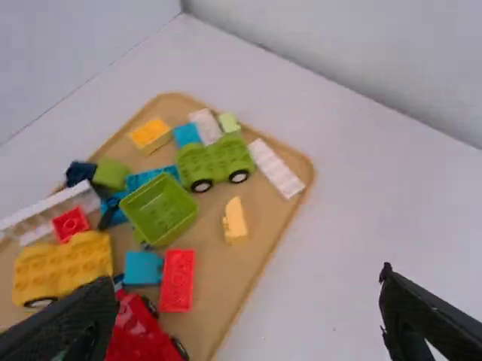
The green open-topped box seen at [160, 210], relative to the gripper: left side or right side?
Left.
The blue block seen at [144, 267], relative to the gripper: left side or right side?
Left.
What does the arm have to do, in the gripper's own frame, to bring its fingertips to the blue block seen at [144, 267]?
Left 10.7 cm, down 13.8 cm, forward 16.3 cm.
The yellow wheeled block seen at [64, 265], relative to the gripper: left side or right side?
Left.
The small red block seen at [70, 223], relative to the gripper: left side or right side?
Left.
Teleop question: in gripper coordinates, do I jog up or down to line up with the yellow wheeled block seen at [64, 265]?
Down.
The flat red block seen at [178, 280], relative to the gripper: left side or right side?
Left.
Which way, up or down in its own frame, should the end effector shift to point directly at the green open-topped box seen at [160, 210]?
Down.
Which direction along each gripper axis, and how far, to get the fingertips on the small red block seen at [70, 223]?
Left 20.1 cm, down 11.3 cm, forward 20.6 cm.
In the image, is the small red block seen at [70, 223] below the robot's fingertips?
No.
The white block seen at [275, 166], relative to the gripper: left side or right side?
Right.
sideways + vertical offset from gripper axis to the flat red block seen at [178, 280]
Left 7.4 cm, down 15.9 cm.
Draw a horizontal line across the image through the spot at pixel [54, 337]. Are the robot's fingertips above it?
Yes.
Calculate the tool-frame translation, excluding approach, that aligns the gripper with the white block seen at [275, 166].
Right 3.6 cm, down 8.1 cm.
